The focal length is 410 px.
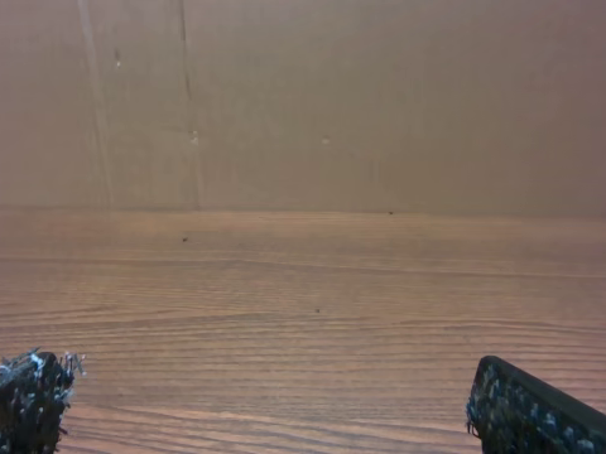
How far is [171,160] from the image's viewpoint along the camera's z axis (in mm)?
611

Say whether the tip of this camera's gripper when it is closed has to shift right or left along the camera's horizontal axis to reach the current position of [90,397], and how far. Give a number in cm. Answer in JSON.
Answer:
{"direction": "left", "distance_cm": 16.0}

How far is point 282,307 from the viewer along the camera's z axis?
41.9 centimetres

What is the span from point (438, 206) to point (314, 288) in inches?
11.14

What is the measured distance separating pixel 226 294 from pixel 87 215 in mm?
326

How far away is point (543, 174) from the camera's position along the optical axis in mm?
609

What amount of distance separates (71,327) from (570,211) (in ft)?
2.226

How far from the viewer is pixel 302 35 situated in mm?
538

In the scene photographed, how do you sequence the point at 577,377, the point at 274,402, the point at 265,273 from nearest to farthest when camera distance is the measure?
the point at 274,402, the point at 577,377, the point at 265,273

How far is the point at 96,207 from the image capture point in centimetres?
64.4

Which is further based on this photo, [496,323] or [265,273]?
[265,273]

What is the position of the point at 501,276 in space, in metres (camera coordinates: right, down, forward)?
(0.223, 0.056, 0.476)

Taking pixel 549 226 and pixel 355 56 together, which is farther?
pixel 549 226

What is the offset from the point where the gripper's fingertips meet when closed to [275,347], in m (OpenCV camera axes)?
(-0.018, 0.073, 0.271)

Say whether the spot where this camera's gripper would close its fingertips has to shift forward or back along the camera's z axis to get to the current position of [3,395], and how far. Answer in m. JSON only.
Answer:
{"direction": "back", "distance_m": 0.024}

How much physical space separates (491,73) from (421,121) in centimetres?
10.4

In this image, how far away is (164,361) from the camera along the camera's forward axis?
346 millimetres

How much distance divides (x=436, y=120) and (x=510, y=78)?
0.104 meters

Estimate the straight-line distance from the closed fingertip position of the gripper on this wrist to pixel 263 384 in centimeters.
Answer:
25.2

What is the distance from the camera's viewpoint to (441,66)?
550mm

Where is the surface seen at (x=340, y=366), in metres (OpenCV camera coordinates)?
(0.031, 0.117, 0.347)

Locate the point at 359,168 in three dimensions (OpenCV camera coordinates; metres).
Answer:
(0.081, -0.086, 0.610)

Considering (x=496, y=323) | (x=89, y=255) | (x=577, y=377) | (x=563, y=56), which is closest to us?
(x=577, y=377)

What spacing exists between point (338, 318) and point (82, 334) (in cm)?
24.5

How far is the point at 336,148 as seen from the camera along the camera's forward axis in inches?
23.56

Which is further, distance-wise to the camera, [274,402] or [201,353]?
[201,353]

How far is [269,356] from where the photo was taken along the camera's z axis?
14.00 inches
